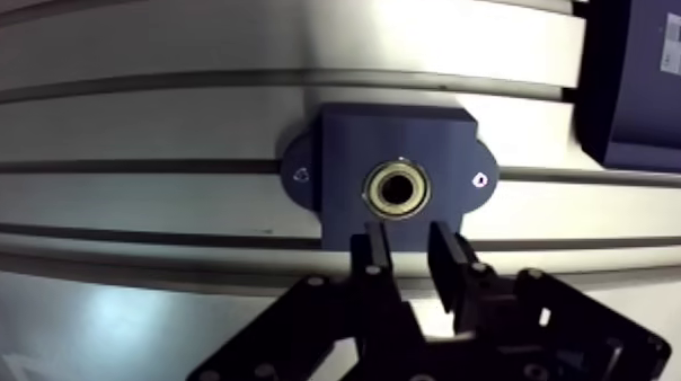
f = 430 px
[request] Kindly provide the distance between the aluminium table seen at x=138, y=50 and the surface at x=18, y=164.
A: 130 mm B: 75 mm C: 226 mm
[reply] A: 130 mm
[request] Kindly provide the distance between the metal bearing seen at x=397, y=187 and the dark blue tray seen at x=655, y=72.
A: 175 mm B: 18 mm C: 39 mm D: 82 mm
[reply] A: 175 mm
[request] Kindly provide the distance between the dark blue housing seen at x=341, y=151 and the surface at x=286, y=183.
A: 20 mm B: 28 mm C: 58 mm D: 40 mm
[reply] D: 40 mm
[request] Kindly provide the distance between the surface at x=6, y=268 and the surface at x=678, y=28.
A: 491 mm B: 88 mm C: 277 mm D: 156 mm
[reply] A: 491 mm
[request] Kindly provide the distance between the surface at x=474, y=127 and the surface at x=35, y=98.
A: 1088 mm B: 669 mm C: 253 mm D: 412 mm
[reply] C: 253 mm
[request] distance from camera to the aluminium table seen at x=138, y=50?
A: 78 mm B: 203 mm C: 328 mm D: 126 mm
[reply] B: 203 mm
